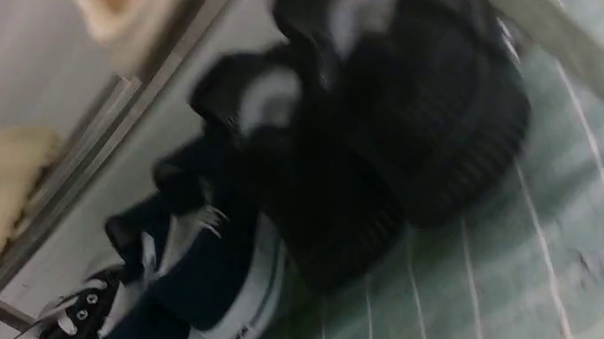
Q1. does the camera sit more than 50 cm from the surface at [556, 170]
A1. yes

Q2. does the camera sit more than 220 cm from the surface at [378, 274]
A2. no

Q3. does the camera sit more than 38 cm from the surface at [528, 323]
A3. yes

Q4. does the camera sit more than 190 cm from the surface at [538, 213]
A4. no

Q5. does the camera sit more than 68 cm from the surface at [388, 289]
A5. yes

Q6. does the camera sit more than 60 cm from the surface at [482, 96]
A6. yes

